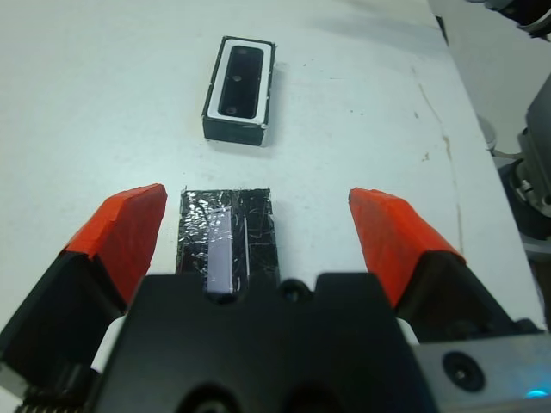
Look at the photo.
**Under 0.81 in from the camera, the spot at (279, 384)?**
No.

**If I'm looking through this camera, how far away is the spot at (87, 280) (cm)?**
Relative to the camera, the spot at (87, 280) sits at a depth of 7.6 cm.

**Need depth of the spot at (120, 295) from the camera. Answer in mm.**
The depth of the spot at (120, 295) is 86 mm.

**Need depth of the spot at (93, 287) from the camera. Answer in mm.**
In this image, the depth of the spot at (93, 287) is roughly 78 mm.

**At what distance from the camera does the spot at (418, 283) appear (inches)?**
The spot at (418, 283) appears at a camera distance of 3.1 in.

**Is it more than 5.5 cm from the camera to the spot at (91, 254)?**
Yes.

